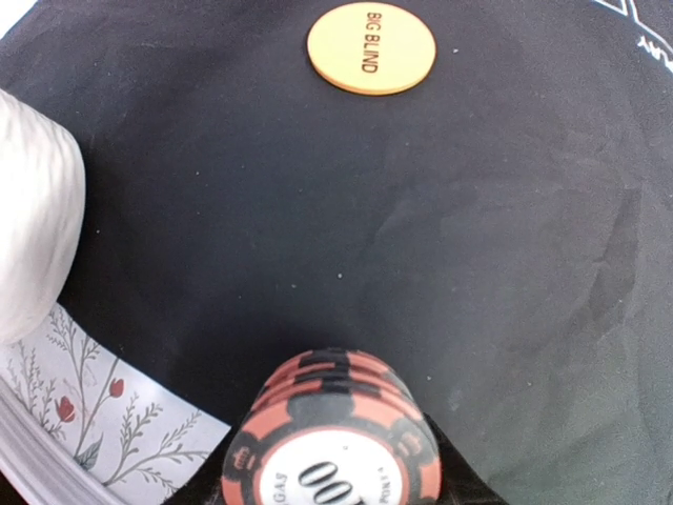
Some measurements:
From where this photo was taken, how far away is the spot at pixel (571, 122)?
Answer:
Roughly 4.3 inches
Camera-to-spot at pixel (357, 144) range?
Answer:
Roughly 4.5 inches
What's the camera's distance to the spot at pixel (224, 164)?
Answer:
Roughly 4.5 inches
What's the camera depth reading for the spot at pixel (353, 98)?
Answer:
Roughly 4.6 inches
